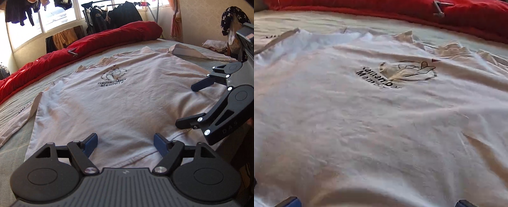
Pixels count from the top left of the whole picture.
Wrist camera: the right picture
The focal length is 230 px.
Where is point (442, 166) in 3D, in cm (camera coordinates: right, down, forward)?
(5.0, 5.0, 18.3)

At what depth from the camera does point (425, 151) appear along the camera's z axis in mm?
196

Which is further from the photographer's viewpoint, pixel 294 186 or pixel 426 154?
pixel 426 154

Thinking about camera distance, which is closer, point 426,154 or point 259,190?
point 259,190

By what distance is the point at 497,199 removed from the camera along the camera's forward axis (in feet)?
0.48

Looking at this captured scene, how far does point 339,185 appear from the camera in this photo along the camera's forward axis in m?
0.16

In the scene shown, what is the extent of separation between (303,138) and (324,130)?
2.1cm

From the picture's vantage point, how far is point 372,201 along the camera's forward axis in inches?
6.04

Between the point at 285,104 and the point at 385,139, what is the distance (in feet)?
0.42

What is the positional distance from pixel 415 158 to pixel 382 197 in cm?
4.9

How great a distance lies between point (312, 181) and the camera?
0.17 metres

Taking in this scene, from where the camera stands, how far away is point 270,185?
16.7cm

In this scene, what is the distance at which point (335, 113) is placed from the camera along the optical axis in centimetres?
22.4

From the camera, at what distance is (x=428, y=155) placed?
0.19 m

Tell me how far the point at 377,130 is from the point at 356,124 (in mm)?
19

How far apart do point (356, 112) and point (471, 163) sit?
115 mm

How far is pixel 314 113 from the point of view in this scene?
0.23 meters

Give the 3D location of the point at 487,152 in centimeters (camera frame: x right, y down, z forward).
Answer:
(9.3, 4.0, 18.9)

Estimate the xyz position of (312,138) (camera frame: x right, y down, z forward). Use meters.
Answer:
(-0.059, 0.030, 0.200)

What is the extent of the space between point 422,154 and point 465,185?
1.81 inches
